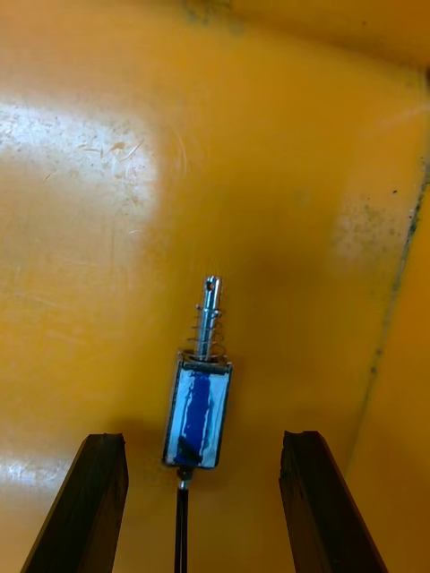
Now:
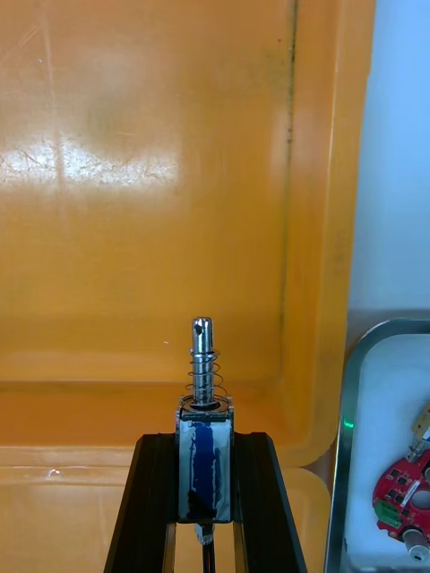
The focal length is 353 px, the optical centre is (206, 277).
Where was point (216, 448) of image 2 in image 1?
moved
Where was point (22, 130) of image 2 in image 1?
out of view
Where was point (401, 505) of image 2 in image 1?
out of view
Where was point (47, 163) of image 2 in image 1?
out of view
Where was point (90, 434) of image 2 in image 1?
out of view
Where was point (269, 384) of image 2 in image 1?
out of view
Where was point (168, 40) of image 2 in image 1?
[182, 139]
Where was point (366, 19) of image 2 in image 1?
out of view
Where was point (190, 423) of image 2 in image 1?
moved
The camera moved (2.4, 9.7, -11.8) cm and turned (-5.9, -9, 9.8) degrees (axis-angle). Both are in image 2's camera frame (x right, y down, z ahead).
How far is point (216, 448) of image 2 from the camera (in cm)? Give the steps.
Match in image 1: it moved, so can't triangulate
Estimated depth ≈ 9.2 cm
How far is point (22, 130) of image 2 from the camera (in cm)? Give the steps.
Match in image 1: out of view, so can't triangulate
Estimated depth ≈ 22.9 cm
